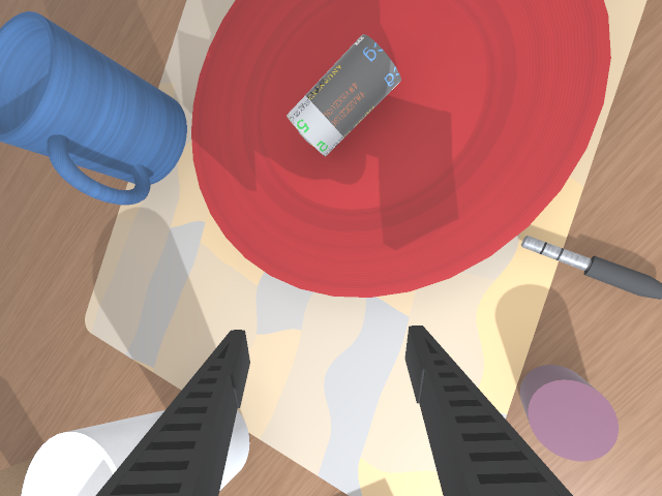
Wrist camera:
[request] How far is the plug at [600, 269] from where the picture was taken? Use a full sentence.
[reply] The z-distance from the camera to the plug at [600, 269] is 16.5 centimetres.
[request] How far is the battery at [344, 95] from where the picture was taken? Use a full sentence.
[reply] The z-distance from the camera to the battery at [344, 95] is 19.7 centimetres.
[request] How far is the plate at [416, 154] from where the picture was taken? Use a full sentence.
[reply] The z-distance from the camera to the plate at [416, 154] is 21.0 centimetres.
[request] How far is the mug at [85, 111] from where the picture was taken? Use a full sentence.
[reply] The z-distance from the camera to the mug at [85, 111] is 21.6 centimetres.
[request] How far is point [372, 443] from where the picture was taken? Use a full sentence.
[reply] The z-distance from the camera to point [372, 443] is 20.4 centimetres.
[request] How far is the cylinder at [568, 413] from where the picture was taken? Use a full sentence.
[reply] The z-distance from the camera to the cylinder at [568, 413] is 14.5 centimetres.
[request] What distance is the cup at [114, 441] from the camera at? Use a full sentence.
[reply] The cup at [114, 441] has a depth from the camera of 16.0 centimetres.
